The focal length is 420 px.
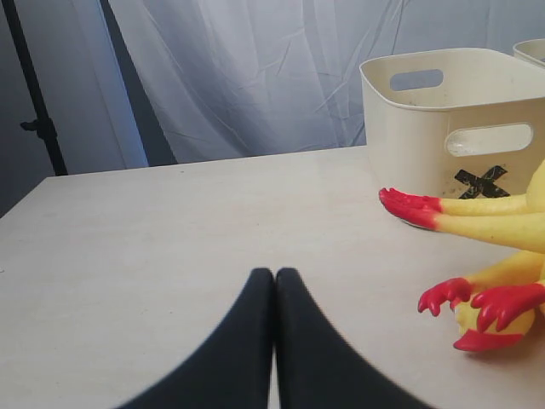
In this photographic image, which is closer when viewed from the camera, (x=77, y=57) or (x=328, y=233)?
(x=328, y=233)

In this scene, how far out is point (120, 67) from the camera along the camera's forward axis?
92.6 centimetres

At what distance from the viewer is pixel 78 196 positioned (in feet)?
2.109

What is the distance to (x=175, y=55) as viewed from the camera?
85.3 centimetres

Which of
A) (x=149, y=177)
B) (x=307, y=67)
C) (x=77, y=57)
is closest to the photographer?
(x=149, y=177)

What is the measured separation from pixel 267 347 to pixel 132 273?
0.412 metres

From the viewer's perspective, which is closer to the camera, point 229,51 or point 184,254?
point 184,254

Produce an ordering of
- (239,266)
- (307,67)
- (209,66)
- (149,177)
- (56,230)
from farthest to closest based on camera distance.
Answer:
(209,66)
(307,67)
(149,177)
(56,230)
(239,266)

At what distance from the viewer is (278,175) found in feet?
2.054

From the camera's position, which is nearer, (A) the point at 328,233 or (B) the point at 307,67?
(A) the point at 328,233

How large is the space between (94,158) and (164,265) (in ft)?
2.274

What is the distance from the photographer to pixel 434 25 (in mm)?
724

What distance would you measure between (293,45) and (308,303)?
0.731m

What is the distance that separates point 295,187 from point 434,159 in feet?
0.727

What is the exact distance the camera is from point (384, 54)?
0.753 meters

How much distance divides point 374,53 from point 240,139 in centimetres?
33.8

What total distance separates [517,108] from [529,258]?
0.147 metres

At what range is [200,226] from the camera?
0.527 m

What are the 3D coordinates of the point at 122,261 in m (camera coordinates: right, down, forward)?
(-0.170, 0.087, 0.481)

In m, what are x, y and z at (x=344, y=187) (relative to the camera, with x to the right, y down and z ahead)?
(0.100, 0.003, 0.574)

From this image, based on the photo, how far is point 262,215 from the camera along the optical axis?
1.745 ft

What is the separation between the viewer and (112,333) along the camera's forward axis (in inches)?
15.15

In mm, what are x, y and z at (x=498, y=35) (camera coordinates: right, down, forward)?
(393, -259, 732)
